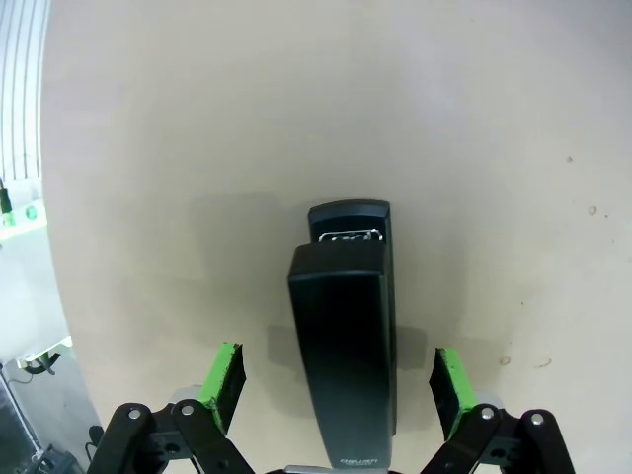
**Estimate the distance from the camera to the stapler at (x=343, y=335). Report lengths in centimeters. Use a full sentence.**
The picture puts the stapler at (x=343, y=335) at a depth of 11 centimeters.

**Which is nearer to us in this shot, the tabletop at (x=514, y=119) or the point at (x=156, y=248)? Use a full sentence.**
When the tabletop at (x=514, y=119) and the point at (x=156, y=248) are compared by distance to the camera, the closer is the tabletop at (x=514, y=119).

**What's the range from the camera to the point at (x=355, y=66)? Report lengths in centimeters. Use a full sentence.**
The point at (x=355, y=66) appears at a camera distance of 13 centimeters.

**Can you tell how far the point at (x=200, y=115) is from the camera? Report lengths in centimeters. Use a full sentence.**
The camera's distance to the point at (x=200, y=115) comes out to 15 centimeters.

